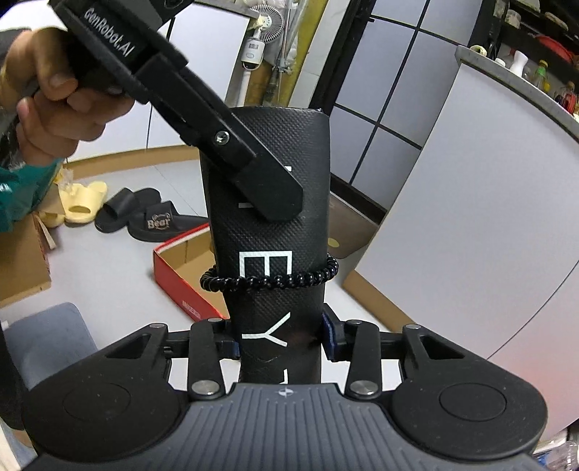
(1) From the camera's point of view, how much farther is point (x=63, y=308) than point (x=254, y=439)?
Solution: About 40 cm
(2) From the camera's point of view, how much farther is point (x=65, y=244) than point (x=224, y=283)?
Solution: About 48 cm
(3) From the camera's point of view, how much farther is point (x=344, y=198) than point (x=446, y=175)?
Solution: About 77 cm
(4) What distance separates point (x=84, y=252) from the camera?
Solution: About 58 cm
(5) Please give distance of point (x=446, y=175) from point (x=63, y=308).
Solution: About 92 cm
